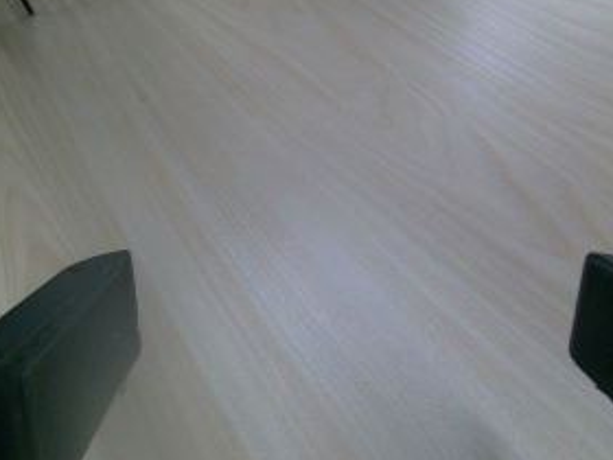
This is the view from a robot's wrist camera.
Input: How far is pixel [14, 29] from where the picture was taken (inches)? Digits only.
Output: 13.0
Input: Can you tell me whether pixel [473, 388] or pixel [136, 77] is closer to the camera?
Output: pixel [473, 388]
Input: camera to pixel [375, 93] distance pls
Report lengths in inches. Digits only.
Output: 9.3
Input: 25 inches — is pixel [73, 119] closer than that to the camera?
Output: Yes.
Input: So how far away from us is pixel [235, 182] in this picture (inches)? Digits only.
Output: 8.4
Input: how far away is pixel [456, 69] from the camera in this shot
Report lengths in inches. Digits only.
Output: 9.3
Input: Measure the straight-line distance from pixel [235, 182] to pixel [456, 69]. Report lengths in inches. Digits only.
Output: 4.9
